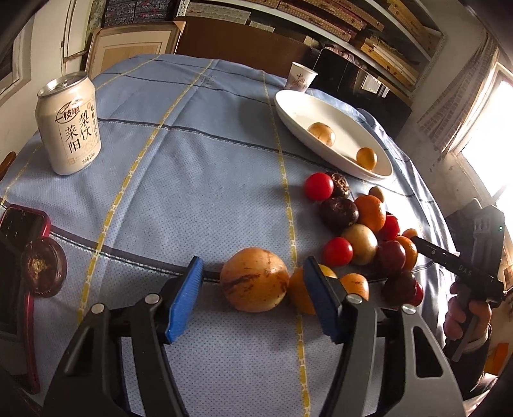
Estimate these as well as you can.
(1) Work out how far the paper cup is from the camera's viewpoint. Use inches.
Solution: 15.9
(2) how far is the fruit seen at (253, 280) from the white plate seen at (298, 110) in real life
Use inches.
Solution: 13.9
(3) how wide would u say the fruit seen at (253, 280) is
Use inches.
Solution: 1.6
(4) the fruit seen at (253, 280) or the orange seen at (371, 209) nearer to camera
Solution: fruit
